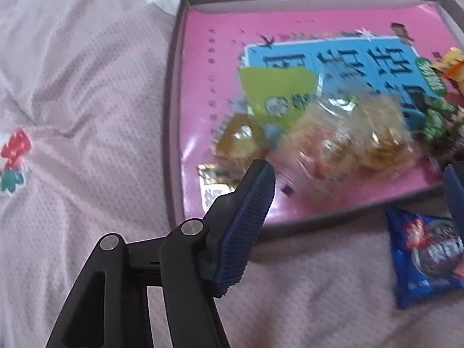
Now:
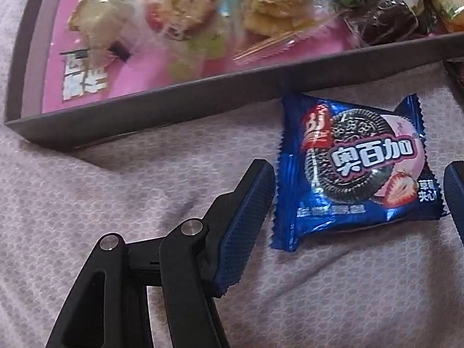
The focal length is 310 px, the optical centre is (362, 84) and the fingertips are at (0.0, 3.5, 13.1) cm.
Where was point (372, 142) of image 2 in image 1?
[451, 241]
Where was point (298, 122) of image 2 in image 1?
[401, 229]
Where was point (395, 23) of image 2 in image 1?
[463, 159]
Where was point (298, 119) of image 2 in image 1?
[400, 226]
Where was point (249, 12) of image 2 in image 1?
[366, 154]
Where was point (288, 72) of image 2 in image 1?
[395, 199]
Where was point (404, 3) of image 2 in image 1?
out of view
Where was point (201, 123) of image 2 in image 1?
[332, 231]
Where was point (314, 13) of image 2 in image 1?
[408, 153]
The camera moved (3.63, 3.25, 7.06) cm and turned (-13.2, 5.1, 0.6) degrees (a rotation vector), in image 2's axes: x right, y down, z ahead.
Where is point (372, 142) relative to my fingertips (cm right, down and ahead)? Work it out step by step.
Same point in image 1: (451, 241)
Lens distortion: too large to triangulate
Estimated depth ≈ 12.2 cm
Right of the camera = (x - centre x) * depth / focal length = (372 - 362) * 12.2 / 310 = 0.4 cm
Down from the camera = (y - centre y) * depth / focal length = (142 - 84) * 12.2 / 310 = 2.3 cm
From the fingertips = (right, down, depth) - fingertips = (0.4, 2.3, 12.2) - (0.0, 3.5, 13.1) = (0.4, -1.2, -0.9) cm
Would closing now pinch that exact spot? maybe
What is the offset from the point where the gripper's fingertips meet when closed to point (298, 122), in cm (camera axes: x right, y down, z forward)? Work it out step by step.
Same point in image 1: (401, 229)
Lens distortion: too large to triangulate
Estimated depth ≈ 12.7 cm
Right of the camera = (x - centre x) * depth / focal length = (298 - 362) * 12.7 / 310 = -2.6 cm
Down from the camera = (y - centre y) * depth / focal length = (122 - 84) * 12.7 / 310 = 1.6 cm
From the fingertips = (right, down, depth) - fingertips = (-2.6, 1.6, 12.7) - (0.0, 3.5, 13.1) = (-2.6, -1.9, -0.4) cm
Would closing now pinch that exact spot? no
